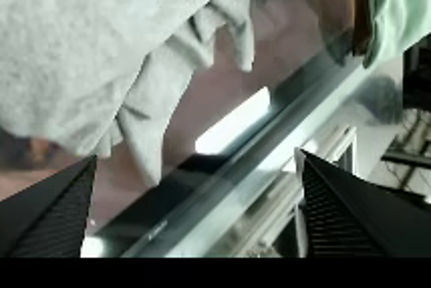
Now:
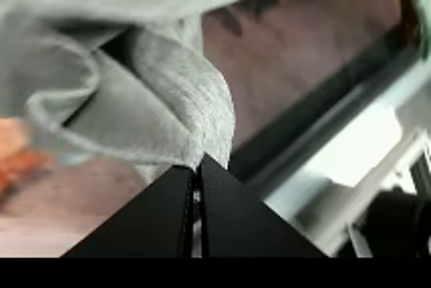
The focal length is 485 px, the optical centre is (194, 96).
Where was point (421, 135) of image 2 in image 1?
[351, 131]
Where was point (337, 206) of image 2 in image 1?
[285, 195]
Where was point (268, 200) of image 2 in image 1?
[239, 189]
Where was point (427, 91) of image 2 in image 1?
[359, 92]
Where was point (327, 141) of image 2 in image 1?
[287, 135]
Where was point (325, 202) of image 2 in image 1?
[277, 191]
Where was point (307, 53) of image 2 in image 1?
[286, 50]
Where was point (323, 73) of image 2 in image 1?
[293, 70]
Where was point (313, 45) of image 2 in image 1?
[291, 43]
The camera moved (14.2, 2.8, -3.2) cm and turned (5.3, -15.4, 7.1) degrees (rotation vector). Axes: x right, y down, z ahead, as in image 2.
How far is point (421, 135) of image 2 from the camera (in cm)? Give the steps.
Same point in image 1: (351, 131)
Lens distortion: small
With the camera's turn undone = (351, 131) rotated by (-5.3, 15.4, -7.1) degrees = (522, 153)
Disparity in x = 522 − 421 = 101 px
Pixels from centre = 522 − 194 = 328 px
Depth = (focal length × move right − pixels from centre × move ahead) / disparity = (485 × 14.2 − 328 × (-3.2)) / 101 = (6887 − (-1049.6)) / 101 = 7936.6 / 101 = 78.6 cm
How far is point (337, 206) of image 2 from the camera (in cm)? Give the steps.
Same point in image 1: (285, 195)
Lens distortion: small
With the camera's turn undone = (285, 195) rotated by (-5.3, 15.4, -7.1) degrees = (451, 233)
Disparity in x = 451 − 337 = 114 px
Pixels from centre = 451 − 194 = 257 px
Depth = (focal length × move right − pixels from centre × move ahead) / disparity = (485 × 14.2 − 257 × (-3.2)) / 114 = (6887 − (-822.4)) / 114 = 7709.4 / 114 = 67.6 cm
